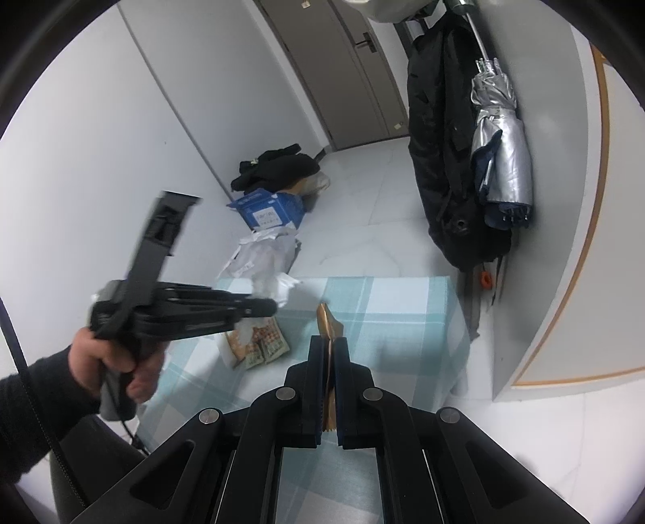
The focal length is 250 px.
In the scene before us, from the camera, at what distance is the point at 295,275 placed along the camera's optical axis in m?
1.134

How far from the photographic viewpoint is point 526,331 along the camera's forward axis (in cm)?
29.0

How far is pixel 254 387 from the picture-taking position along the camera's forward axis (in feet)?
0.949

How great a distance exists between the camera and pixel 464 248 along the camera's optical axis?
36.3cm

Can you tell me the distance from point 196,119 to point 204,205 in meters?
0.537

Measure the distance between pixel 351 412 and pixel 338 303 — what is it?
0.259 meters

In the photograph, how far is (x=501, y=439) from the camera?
15.09 inches

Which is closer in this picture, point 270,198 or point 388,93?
point 270,198

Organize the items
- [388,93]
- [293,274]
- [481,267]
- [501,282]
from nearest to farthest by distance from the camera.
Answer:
[501,282] < [481,267] < [293,274] < [388,93]

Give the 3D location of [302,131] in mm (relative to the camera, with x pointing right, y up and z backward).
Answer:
(-253, 1378, -2005)

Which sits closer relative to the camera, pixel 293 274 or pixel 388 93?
pixel 293 274

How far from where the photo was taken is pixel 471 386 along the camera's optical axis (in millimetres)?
514

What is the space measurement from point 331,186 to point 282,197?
1.685ft

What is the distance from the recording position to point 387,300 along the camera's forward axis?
297 millimetres

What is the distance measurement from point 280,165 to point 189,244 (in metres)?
0.629

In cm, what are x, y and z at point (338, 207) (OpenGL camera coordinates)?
(5.1, 42.7, -142.7)

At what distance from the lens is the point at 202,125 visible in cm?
110.1
